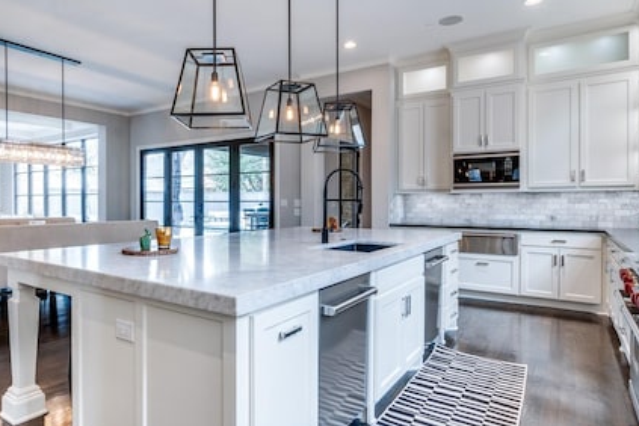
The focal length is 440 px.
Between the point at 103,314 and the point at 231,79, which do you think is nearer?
the point at 103,314

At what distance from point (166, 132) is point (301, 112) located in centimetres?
523

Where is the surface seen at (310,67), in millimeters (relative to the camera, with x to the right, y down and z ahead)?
(-149, -1905, 5725)

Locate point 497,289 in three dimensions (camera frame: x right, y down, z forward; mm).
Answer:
(1876, 821, 4992)

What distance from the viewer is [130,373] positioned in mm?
1530

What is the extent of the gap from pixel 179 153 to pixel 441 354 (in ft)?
18.4

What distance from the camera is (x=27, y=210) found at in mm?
10441

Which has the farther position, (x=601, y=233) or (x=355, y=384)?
(x=601, y=233)

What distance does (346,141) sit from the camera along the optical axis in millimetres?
3238

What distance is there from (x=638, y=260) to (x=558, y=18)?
2.99 meters

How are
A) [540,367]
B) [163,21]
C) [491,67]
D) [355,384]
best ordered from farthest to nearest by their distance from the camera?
[491,67] → [163,21] → [540,367] → [355,384]

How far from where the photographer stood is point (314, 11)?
402 centimetres

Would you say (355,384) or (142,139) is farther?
(142,139)

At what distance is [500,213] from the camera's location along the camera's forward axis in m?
5.44

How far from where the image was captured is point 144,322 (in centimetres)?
146

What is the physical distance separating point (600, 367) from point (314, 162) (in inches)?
152

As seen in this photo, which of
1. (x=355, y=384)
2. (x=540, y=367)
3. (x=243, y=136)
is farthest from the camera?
(x=243, y=136)

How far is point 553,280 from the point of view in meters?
4.75

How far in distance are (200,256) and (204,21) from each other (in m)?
2.91

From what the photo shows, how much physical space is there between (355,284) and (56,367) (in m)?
2.24

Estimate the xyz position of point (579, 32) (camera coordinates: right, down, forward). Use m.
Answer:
(2.53, -1.80, 4.73)

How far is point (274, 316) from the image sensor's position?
1.43 m

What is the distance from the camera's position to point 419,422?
2.35 meters
